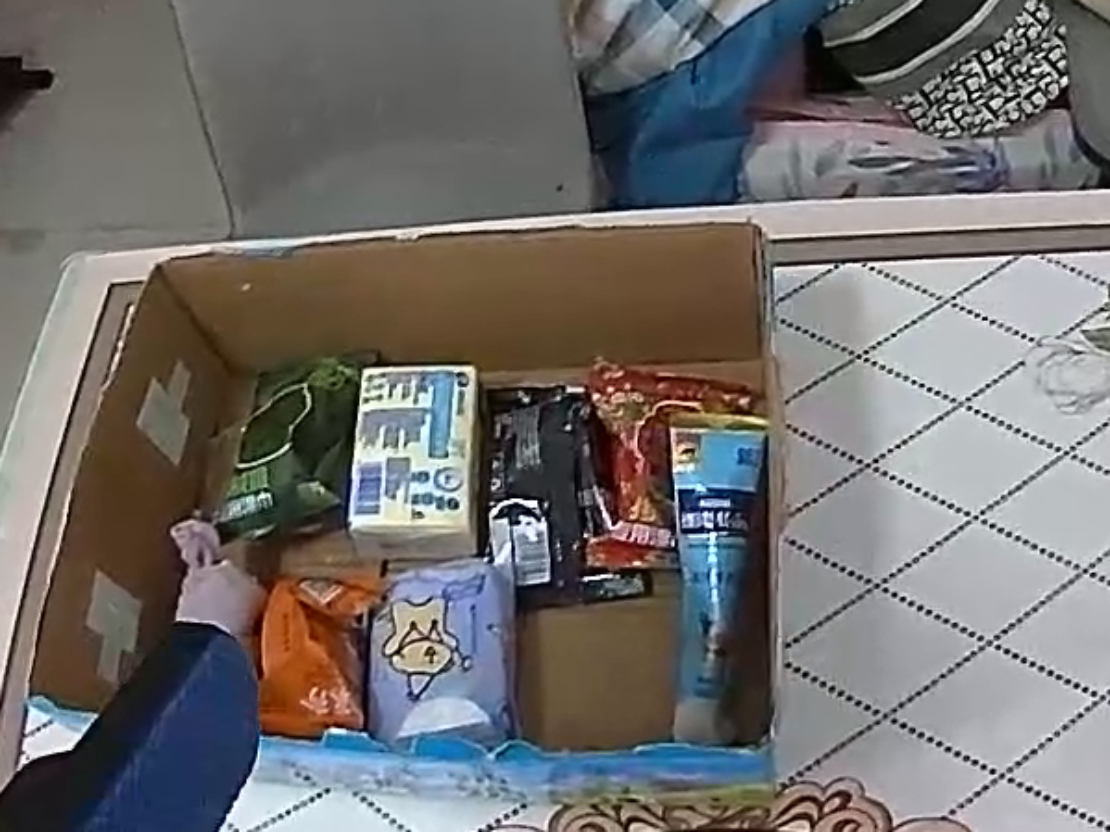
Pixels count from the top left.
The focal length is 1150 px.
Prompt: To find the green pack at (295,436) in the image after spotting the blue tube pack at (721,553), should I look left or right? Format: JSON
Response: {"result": "left"}

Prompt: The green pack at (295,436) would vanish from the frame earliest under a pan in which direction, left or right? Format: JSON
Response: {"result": "right"}

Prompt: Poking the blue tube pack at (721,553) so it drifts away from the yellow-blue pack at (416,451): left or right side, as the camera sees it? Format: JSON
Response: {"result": "left"}

